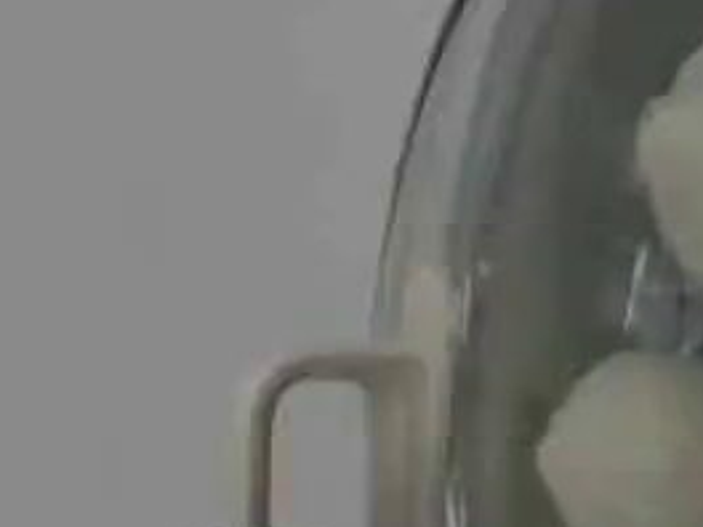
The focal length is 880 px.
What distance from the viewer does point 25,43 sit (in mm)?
484

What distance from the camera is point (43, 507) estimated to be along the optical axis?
0.476 metres

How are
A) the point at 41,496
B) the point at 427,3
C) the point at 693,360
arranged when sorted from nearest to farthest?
the point at 693,360 → the point at 41,496 → the point at 427,3

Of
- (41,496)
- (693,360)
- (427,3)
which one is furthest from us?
(427,3)

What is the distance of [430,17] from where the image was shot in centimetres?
53.2

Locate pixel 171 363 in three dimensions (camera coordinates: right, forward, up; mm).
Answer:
(-104, 496, -58)

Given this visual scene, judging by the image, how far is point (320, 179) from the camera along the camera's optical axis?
0.515 m

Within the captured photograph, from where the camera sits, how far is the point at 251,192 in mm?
507

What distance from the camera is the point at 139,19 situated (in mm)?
499

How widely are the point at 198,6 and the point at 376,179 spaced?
0.142 meters

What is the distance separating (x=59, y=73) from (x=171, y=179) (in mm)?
87

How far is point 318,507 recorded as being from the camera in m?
0.511

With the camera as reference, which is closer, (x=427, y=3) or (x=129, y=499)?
(x=129, y=499)

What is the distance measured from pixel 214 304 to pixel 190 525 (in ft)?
0.425

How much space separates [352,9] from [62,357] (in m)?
0.261

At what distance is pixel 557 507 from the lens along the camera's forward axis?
0.294 metres

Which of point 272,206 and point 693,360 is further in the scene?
point 272,206

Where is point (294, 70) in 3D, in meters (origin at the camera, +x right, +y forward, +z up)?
(-0.035, 0.515, 0.110)

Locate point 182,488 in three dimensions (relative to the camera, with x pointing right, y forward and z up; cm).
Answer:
(-9.8, 49.3, -13.0)

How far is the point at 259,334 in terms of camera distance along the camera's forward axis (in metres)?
0.508

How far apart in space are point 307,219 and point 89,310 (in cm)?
13.6

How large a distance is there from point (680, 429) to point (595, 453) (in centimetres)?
2.5
